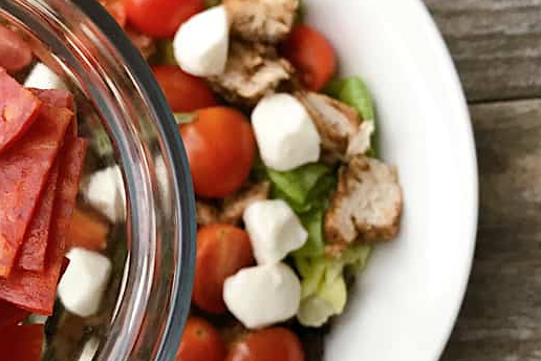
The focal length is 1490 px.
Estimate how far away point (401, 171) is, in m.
0.44
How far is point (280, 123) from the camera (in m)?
0.44
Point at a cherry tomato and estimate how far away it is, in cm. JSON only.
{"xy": [219, 150], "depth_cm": 44.7}
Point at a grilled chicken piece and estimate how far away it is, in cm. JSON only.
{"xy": [363, 205], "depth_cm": 44.3}
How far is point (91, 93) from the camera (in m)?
0.36
